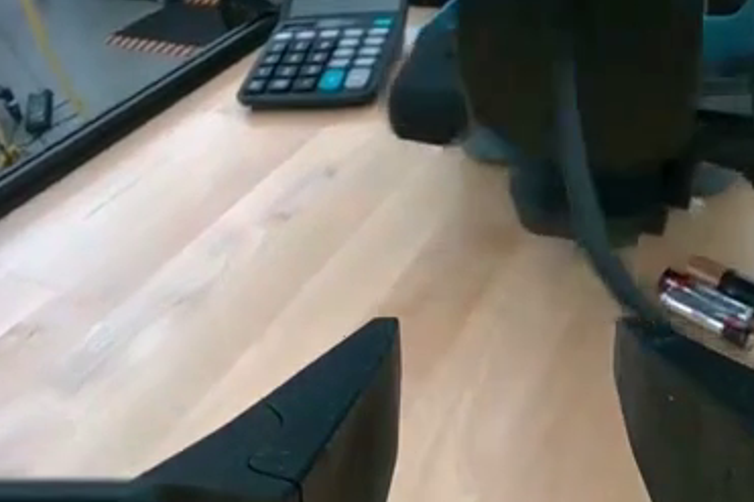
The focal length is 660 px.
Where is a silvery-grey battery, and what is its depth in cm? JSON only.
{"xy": [683, 303], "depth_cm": 30.1}
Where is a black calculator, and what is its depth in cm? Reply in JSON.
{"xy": [332, 47], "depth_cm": 53.9}
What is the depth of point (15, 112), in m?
2.78
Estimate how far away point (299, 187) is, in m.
0.43
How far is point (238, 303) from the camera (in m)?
0.35
